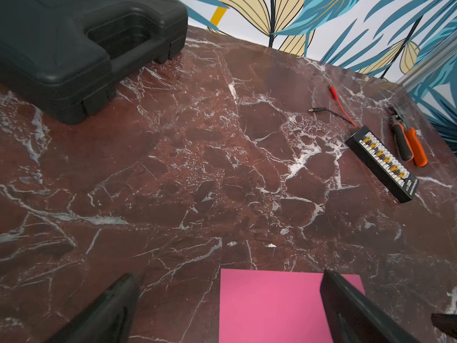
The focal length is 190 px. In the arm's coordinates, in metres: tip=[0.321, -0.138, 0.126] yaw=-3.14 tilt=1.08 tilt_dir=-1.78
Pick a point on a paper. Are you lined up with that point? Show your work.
Paper: pixel (271, 302)
Going straight down, the gripper lands at: (186, 291)
Gap right in the picture ≈ 0.090 m
Gap up in the picture ≈ -0.009 m
Picture right, in the arm's axes = (cos(yaw), sin(yaw)) = (cos(-3.14), sin(-3.14)) = (-1.000, -0.002)
Picture up, in the arm's axes = (-sin(yaw), cos(yaw)) = (0.002, -1.000)
Move = gap right · picture right + gap up · picture up = 0.090 · (-1.000, -0.002) + (-0.009) · (0.002, -1.000) = (-0.090, 0.009) m
Goal = tip + move = (0.321, -0.138) + (-0.090, 0.009) = (0.231, -0.129) m
Distance to move = √((-0.090)² + 0.009²) = 0.090 m
Lined up (within 0.02 m)? 0.090 ≥ 0.02, so no
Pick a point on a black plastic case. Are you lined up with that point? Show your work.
Black plastic case: pixel (60, 47)
Going straight down, the gripper lands at: (186, 291)
Gap right in the picture ≈ -0.154 m
Gap up in the picture ≈ 0.182 m
Picture right, in the arm's axes = (cos(yaw), sin(yaw)) = (cos(-3.14), sin(-3.14)) = (-1.000, -0.002)
Picture up, in the arm's axes = (-sin(yaw), cos(yaw)) = (0.002, -1.000)
Move = gap right · picture right + gap up · picture up = -0.154 · (-1.000, -0.002) + 0.182 · (0.002, -1.000) = (0.154, -0.182) m
Goal = tip + move = (0.321, -0.138) + (0.154, -0.182) = (0.475, -0.320) m
Distance to move = √(0.154² + (-0.182)²) = 0.238 m
Lined up (within 0.02 m)? 0.238 ≥ 0.02, so no
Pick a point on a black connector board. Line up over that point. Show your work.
Black connector board: pixel (371, 151)
Going straight down, the gripper lands at: (186, 291)
Gap right in the picture ≈ 0.321 m
Gap up in the picture ≈ 0.217 m
Picture right, in the arm's axes = (cos(yaw), sin(yaw)) = (cos(-3.14), sin(-3.14)) = (-1.000, -0.002)
Picture up, in the arm's axes = (-sin(yaw), cos(yaw)) = (0.002, -1.000)
Move = gap right · picture right + gap up · picture up = 0.321 · (-1.000, -0.002) + 0.217 · (0.002, -1.000) = (-0.321, -0.218) m
Goal = tip + move = (0.321, -0.138) + (-0.321, -0.218) = (0.000, -0.356) m
Distance to move = √((-0.321)² + (-0.218)²) = 0.388 m
Already lined up (within 0.02 m)? 0.388 ≥ 0.02, so no
